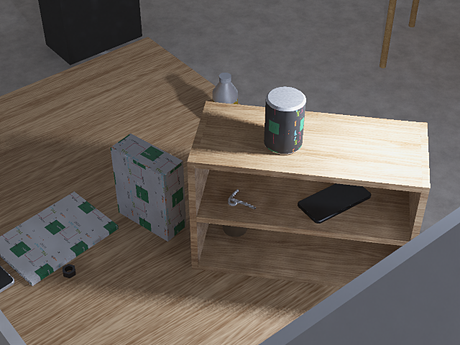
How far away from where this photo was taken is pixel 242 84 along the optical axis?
324.0 cm

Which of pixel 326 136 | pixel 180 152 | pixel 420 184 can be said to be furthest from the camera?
pixel 180 152

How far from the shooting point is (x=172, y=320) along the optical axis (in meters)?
1.563

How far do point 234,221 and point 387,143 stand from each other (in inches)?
13.19

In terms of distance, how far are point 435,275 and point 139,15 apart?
255.3 cm

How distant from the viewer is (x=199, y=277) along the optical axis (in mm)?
1648

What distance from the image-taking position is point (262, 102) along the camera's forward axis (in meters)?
3.147

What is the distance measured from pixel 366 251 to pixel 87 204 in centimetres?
63.9

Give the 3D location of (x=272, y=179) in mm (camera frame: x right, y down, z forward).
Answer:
(90, 14, 1644)

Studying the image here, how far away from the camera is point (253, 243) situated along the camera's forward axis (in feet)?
5.585

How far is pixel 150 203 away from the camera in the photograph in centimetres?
168.2

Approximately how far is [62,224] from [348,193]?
2.095 feet

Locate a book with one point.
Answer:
(54, 237)

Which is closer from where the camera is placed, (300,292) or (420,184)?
(420,184)

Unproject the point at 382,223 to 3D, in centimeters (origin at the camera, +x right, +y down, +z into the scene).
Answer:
(30.2, 10.2, 154.6)

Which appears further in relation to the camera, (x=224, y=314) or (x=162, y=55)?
(x=162, y=55)

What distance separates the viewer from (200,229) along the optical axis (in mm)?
1628

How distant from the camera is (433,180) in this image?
280.0cm
